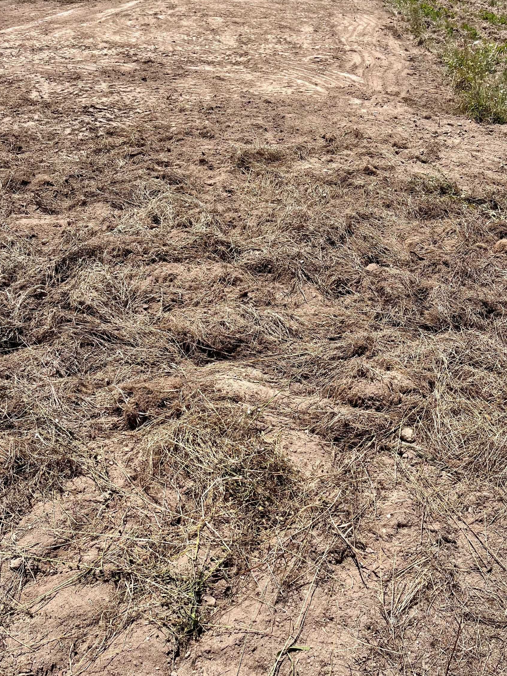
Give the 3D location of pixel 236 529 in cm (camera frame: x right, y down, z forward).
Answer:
(-8, 92, 236)

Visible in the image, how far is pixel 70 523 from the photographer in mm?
2363

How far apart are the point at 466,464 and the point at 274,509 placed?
3.63 feet

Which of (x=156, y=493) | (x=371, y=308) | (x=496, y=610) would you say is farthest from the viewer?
(x=371, y=308)

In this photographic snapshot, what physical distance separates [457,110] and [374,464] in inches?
226

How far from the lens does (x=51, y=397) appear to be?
2.91 meters

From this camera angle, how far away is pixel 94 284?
3.73 m

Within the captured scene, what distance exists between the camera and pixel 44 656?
6.31 ft

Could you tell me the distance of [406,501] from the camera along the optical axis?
99.6 inches

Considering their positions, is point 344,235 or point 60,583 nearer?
point 60,583

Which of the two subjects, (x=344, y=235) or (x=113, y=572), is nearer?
(x=113, y=572)

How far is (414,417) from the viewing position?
291 cm

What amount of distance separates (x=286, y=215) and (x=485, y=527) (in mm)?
3076

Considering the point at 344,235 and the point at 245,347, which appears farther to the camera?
the point at 344,235

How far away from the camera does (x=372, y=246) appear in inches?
168

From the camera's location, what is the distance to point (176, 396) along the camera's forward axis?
2.94 meters

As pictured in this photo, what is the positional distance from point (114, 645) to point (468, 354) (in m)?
2.65

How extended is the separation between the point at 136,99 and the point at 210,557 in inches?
245

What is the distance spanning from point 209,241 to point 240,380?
1.61 m

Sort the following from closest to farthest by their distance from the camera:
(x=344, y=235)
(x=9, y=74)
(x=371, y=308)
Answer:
(x=371, y=308) < (x=344, y=235) < (x=9, y=74)

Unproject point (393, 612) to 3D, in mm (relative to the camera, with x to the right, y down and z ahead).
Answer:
(600, 1180, 2096)

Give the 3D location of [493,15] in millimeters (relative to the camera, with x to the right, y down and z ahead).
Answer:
(4697, -6317, 9986)

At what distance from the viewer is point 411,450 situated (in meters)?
2.77
